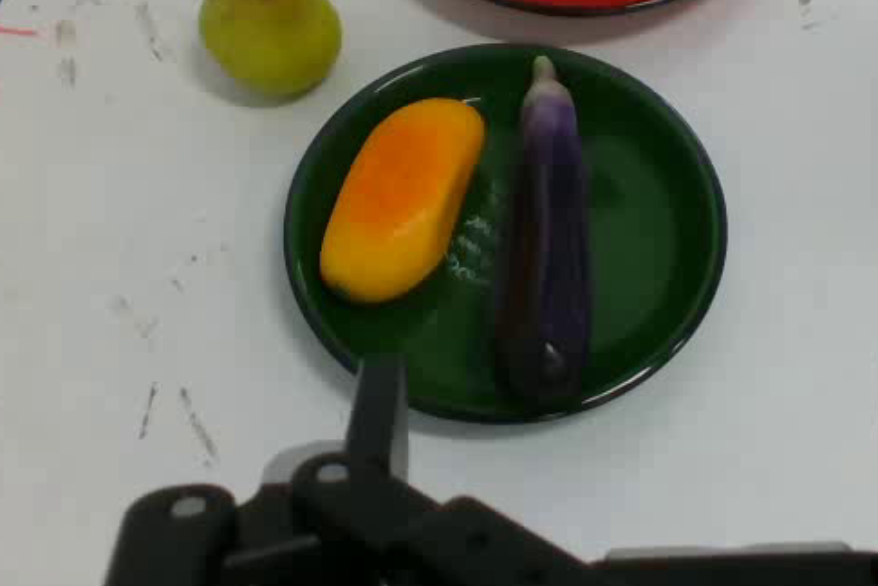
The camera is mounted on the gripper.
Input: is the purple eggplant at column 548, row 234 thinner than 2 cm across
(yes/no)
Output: No
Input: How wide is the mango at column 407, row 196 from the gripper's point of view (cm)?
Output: 5.9 cm
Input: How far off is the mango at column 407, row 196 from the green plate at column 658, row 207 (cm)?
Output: 13.6 cm
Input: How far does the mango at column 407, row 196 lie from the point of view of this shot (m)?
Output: 0.535 m
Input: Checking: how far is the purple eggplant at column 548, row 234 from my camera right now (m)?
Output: 0.525 m
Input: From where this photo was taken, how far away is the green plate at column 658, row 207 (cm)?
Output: 57.5 cm
